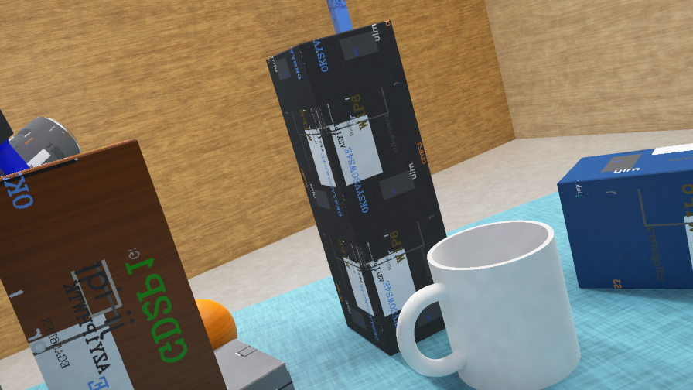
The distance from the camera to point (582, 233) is 42 cm.
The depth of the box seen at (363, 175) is 40 cm.
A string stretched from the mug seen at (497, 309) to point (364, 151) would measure 14 cm.
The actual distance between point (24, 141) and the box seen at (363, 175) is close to 33 cm.
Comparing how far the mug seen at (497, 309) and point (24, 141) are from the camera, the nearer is the mug seen at (497, 309).
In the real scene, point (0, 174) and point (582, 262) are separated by 48 cm, point to point.
